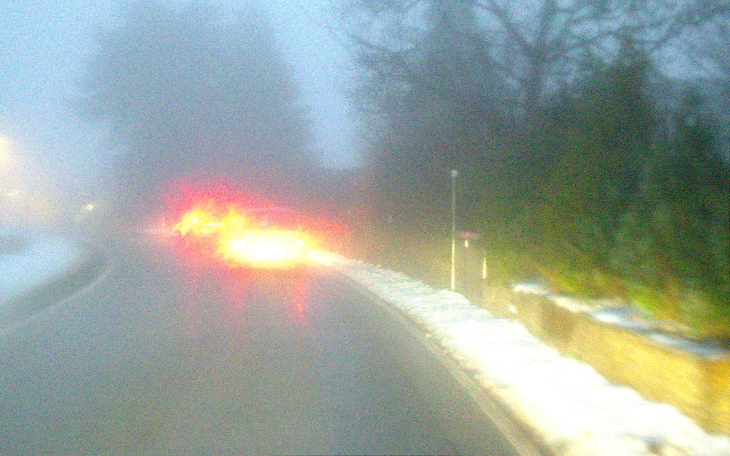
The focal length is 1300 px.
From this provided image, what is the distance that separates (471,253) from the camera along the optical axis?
19996 millimetres

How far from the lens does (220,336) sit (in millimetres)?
15274

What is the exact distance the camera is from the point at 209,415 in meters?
9.76

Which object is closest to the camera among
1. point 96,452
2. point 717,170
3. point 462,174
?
point 96,452

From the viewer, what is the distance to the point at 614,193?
39.3ft

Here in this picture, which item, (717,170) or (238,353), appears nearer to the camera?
(717,170)

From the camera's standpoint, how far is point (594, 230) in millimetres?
11929

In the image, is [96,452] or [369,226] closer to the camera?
[96,452]

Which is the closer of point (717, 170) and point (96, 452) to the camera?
point (96, 452)

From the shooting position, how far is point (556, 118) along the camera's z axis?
16.5 m

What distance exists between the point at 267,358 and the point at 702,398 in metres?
5.77

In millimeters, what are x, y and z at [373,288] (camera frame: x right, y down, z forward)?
(200, 1170, 23621)

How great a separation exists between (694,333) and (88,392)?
4912 mm

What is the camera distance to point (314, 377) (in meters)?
11.6

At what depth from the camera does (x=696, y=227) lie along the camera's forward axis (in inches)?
386

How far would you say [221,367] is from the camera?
12.3m

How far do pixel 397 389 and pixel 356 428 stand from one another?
1.71 meters

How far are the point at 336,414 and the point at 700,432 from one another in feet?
9.11

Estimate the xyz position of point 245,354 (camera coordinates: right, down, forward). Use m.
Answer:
(-1.23, 1.37, 13.67)

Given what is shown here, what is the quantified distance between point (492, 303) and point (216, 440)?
9.17m

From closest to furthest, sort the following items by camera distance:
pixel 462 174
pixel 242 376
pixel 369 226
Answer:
pixel 242 376 < pixel 462 174 < pixel 369 226

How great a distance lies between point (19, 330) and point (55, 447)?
24.5 feet

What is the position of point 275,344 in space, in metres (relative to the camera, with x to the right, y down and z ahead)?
(-0.96, 1.32, 14.25)
